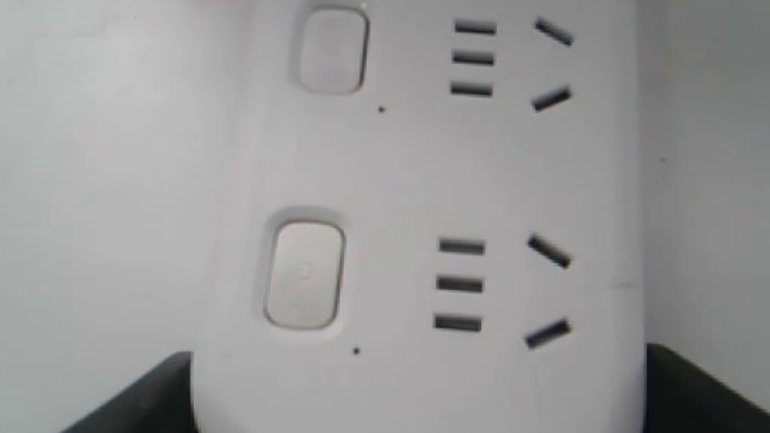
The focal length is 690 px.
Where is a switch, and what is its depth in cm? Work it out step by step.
Location: (305, 276)
Opposite edges: (297, 329), (312, 222)
Size in pixels = sqrt((312 - 297)^2 + (329 - 222)^2) = 108 px
Physical size ≈ 1.6 cm
Depth = focal length * physical size / size in pixels = 690 * 1.6 / 108 = 10.2 cm
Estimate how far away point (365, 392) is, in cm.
9.6
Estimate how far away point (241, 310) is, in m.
0.099
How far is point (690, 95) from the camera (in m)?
0.156
